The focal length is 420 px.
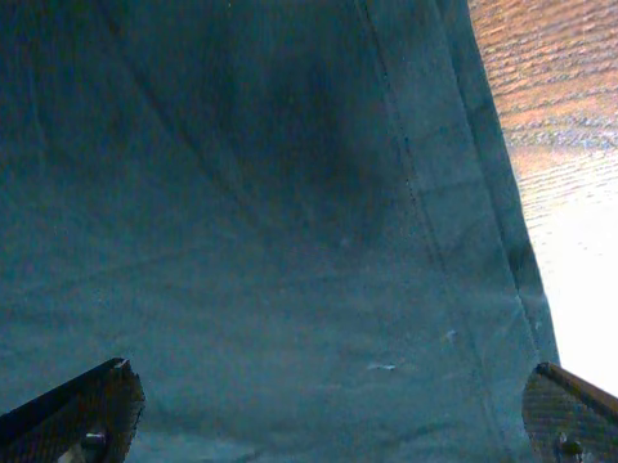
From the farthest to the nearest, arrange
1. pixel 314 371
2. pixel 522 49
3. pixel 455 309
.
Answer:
1. pixel 314 371
2. pixel 455 309
3. pixel 522 49

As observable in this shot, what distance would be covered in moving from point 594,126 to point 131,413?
0.151 metres

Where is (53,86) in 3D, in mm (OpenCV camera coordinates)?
(-99, -56, 166)

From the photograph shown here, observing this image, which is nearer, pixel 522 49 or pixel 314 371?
pixel 522 49

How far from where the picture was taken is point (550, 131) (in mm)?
128

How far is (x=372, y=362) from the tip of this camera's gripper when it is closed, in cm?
7.7

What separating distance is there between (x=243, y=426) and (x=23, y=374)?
116mm

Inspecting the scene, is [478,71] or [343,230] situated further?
[343,230]

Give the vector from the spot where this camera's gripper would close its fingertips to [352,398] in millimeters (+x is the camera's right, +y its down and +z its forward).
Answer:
(13, 35, 79)

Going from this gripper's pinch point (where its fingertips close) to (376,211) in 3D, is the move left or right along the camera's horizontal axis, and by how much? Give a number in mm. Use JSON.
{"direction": "right", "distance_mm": 19}

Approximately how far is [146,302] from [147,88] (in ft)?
0.292

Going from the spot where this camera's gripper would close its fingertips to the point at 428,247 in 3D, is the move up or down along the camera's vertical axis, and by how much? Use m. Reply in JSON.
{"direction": "up", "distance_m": 0.029}

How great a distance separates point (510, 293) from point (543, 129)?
0.058 meters

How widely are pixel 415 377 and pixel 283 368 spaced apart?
0.179ft

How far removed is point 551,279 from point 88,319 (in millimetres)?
194

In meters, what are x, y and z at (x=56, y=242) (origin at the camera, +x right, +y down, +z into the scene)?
(-0.110, 0.005, 0.187)

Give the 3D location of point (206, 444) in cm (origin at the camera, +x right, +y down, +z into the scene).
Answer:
(-4.8, 10.1, 20.0)

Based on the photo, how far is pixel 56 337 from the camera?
0.203 metres

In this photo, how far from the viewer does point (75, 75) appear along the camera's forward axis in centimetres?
16.2

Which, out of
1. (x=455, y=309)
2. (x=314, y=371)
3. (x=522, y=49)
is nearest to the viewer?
(x=522, y=49)

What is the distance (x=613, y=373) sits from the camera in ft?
0.474

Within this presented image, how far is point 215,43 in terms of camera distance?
146 mm

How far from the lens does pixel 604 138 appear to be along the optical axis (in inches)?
4.90

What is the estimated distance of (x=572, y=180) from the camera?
0.130 metres

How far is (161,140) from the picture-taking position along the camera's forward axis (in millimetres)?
161

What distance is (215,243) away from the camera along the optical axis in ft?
0.552
